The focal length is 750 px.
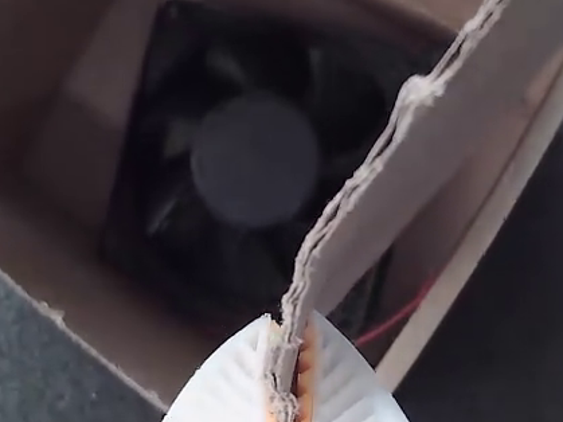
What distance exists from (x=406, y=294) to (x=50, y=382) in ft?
0.49

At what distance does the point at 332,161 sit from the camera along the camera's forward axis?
9.03 inches

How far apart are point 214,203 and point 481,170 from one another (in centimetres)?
8.9

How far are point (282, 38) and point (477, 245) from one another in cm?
10.9

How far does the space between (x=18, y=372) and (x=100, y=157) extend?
0.10 metres

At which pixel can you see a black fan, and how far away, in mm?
(242, 165), 224 mm

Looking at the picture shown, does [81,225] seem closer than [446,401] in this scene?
No

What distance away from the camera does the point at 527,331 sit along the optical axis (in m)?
0.24

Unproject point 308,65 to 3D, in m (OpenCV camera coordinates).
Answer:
(0.009, -0.046, 0.232)

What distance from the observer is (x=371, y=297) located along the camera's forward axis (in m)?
0.24

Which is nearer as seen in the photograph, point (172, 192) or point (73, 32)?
point (172, 192)

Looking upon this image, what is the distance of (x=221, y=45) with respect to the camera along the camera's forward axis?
23.7 cm

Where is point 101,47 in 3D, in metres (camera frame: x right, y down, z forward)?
(-0.071, -0.065, 0.280)

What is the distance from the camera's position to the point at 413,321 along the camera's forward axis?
0.16 meters

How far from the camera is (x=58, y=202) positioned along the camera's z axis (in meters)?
0.28

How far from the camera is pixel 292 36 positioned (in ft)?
0.77

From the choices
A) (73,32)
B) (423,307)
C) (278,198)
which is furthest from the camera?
(73,32)

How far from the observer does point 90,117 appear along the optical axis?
28.0 cm

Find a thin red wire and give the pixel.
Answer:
[391,324]
